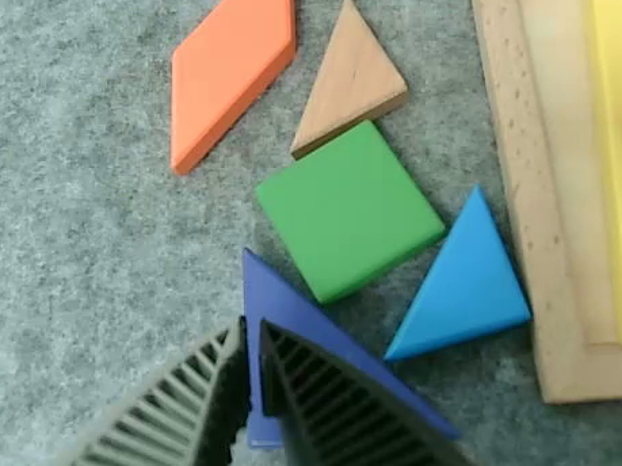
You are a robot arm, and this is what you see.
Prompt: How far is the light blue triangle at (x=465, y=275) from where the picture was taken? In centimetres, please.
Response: 13.8 centimetres.

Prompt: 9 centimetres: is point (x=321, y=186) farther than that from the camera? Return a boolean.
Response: True

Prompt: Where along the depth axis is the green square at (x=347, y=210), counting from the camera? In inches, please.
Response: 5.8 inches.

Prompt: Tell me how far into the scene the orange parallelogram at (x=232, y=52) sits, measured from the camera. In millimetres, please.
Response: 169 millimetres.

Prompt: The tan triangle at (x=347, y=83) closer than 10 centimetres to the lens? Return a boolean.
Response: False

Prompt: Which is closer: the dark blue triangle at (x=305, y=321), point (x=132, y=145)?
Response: The dark blue triangle at (x=305, y=321).

